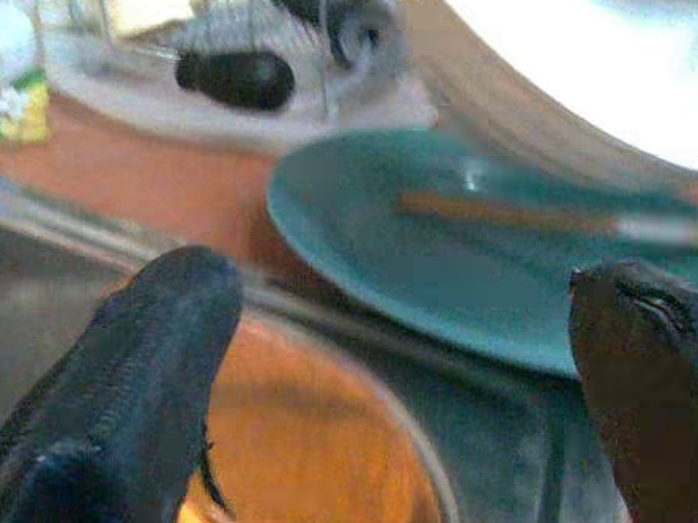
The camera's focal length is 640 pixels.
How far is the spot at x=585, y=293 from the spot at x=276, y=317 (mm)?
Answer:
179
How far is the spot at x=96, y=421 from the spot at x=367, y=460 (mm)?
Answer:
187
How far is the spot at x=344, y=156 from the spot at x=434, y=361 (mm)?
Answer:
133
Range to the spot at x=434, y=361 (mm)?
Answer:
244
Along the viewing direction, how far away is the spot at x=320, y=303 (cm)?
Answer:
26.8
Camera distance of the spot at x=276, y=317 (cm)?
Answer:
26.0
